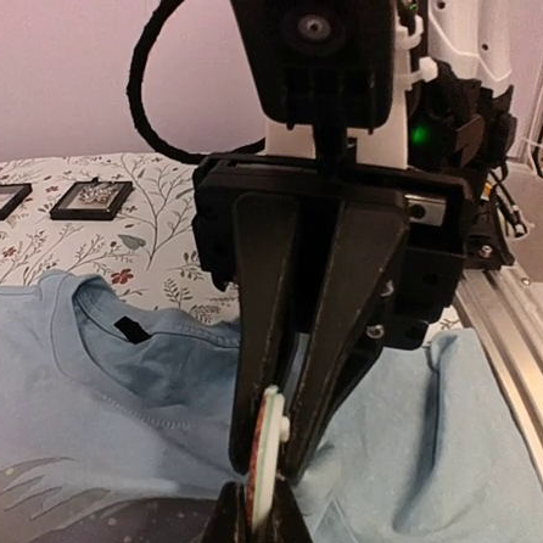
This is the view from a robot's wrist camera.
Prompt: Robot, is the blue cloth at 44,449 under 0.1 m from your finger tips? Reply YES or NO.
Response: NO

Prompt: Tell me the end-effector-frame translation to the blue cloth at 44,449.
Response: 0.113 m left; 0.075 m down; 0.073 m forward

